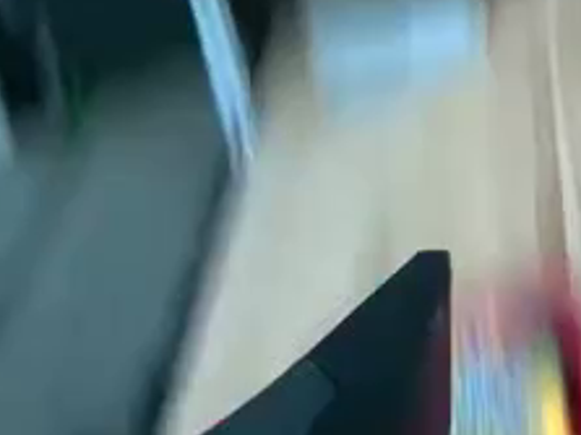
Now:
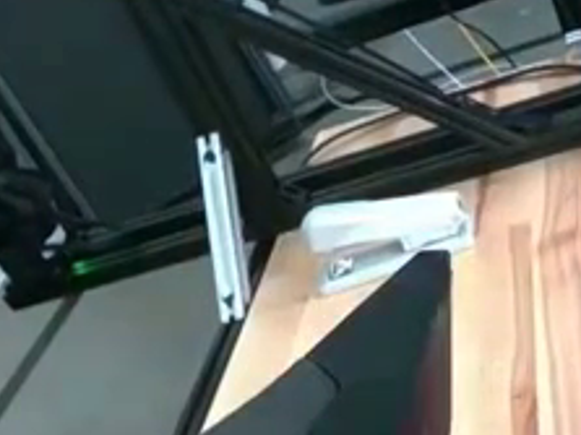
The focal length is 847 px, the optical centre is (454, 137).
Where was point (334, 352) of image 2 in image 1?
on the gripper
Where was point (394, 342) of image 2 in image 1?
on the gripper
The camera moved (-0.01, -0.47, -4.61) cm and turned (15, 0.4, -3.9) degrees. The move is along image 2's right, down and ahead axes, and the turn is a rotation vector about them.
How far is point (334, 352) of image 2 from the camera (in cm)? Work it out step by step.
In image 1: it moves with the camera, so can't triangulate
Depth: about 7.5 cm
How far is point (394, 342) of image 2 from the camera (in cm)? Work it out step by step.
In image 1: it moves with the camera, so can't triangulate
Depth: about 7.6 cm
